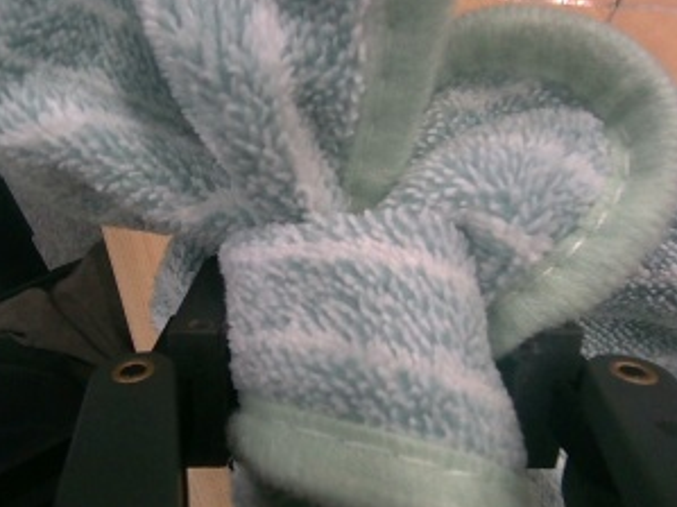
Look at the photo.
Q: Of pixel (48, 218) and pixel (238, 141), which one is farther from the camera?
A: Pixel (48, 218).
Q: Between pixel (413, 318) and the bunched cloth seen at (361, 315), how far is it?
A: 0.7 cm.
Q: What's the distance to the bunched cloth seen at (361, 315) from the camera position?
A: 6.3 cm.
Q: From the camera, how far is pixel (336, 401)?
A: 6.1 cm.
